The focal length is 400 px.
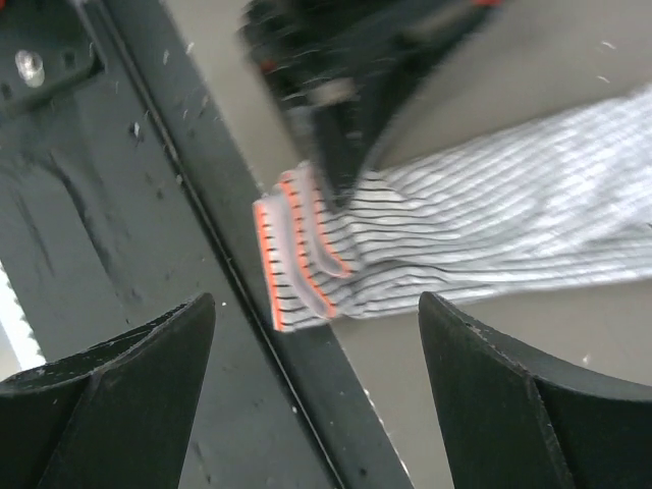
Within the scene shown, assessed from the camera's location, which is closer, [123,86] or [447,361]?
[447,361]

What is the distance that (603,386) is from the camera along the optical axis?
0.068 metres

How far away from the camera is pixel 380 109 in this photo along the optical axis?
0.186 metres

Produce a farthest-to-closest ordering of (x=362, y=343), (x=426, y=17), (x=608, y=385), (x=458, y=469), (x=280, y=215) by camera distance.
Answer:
1. (x=362, y=343)
2. (x=280, y=215)
3. (x=426, y=17)
4. (x=458, y=469)
5. (x=608, y=385)

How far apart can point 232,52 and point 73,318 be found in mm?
180

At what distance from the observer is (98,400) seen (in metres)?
0.071

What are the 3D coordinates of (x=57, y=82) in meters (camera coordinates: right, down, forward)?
(-0.155, -0.096, 0.227)

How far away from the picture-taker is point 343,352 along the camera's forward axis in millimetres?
232

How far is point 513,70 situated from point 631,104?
6.8cm

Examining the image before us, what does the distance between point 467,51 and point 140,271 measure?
23.2cm

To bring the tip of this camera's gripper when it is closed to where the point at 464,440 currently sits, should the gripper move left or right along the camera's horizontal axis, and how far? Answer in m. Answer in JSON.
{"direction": "right", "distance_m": 0.040}

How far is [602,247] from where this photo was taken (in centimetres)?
22.1

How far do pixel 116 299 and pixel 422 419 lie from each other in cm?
18.8

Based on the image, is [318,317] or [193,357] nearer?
[193,357]

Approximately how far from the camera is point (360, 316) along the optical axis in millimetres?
226

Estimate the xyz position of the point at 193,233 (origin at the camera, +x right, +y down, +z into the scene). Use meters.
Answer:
(-0.077, -0.008, 0.231)

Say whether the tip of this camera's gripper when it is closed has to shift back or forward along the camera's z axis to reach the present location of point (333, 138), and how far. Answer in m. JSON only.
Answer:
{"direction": "forward", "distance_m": 0.033}

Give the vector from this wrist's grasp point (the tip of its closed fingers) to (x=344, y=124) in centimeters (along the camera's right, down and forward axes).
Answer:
(1.2, -7.6, 3.1)

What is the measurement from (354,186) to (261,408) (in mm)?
134

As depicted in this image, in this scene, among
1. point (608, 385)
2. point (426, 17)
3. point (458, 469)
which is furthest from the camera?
point (426, 17)

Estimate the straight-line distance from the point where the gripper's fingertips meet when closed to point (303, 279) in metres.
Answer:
0.061

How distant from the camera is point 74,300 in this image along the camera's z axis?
22.5cm

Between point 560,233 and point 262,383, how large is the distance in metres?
0.189

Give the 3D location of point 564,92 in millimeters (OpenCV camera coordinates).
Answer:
(143, -93, 236)

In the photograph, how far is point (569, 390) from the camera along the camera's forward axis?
6.5cm

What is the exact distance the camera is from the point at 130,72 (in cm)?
24.1

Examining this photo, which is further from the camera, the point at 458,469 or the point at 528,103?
the point at 528,103
